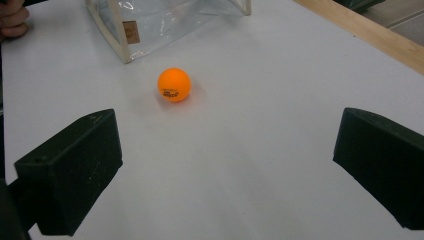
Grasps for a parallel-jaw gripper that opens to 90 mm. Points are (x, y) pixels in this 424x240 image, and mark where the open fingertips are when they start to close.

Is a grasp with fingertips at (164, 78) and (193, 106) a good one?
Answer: Yes

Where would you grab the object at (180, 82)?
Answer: [[150, 98], [202, 93]]

